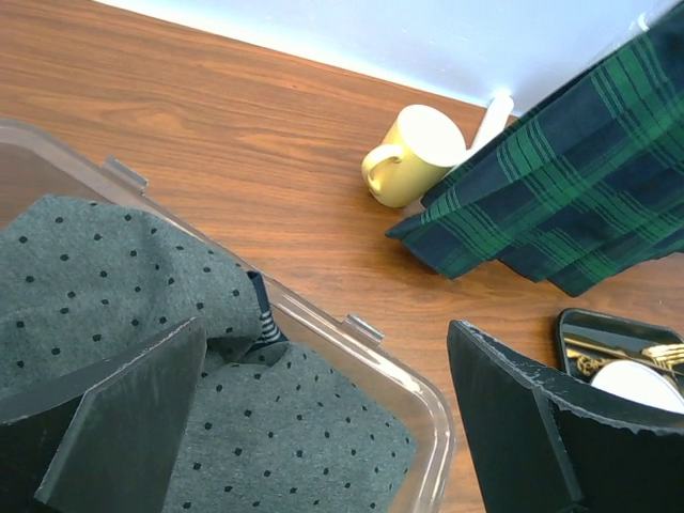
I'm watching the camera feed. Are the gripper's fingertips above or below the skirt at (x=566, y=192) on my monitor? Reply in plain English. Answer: In the shot, the gripper's fingertips are below the skirt at (x=566, y=192).
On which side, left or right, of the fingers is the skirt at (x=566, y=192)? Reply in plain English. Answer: That's right.
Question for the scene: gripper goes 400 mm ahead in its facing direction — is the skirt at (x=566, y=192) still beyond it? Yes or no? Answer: no
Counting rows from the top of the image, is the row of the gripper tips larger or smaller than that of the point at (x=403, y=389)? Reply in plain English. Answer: The row number is smaller for the gripper tips.
